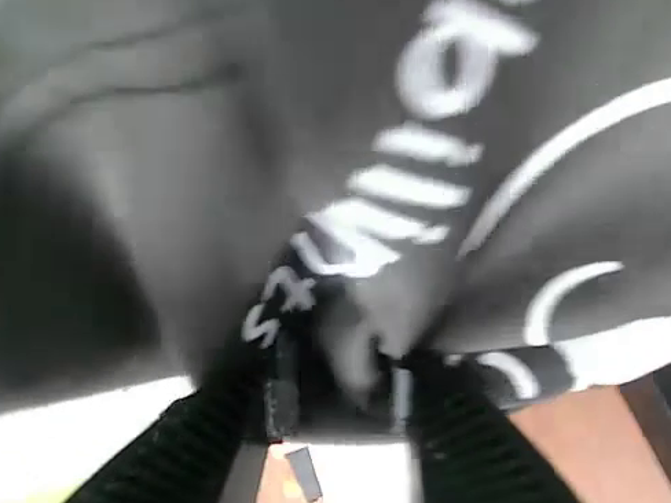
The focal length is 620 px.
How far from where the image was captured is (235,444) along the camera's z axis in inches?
3.92

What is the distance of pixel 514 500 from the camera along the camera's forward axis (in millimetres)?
87

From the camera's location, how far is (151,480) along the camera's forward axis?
0.294ft

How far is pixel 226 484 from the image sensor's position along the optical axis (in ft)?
0.302

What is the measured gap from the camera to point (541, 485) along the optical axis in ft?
0.295

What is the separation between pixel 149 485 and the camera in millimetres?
89

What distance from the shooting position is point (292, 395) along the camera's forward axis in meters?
0.120

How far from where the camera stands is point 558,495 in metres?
0.088

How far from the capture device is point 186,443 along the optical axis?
98mm
